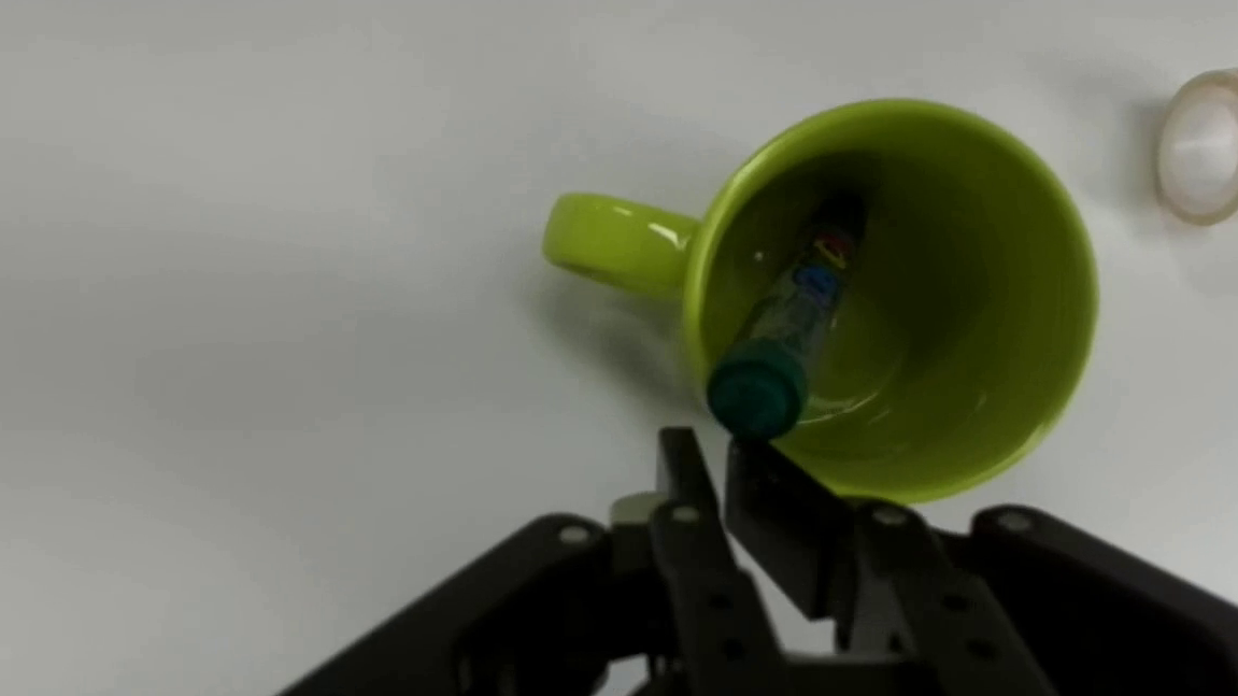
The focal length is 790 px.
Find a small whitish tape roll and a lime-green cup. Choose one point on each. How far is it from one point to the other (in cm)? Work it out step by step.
Small whitish tape roll: pixel (1208, 151), depth: about 22.6 cm
Lime-green cup: pixel (1010, 323), depth: about 18.8 cm
Gap across the image: about 9.3 cm
Depth gap = 22.6 - 18.8 = 3.8 cm
Distance = sqrt(gap across the image^2 + depth gap^2) = sqrt(9.3^2 + 3.8^2) = 10.0 cm
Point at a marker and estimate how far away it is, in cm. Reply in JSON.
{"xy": [805, 296], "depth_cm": 18.1}
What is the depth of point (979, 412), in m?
0.188
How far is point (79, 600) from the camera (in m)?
0.277
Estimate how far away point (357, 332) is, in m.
0.264
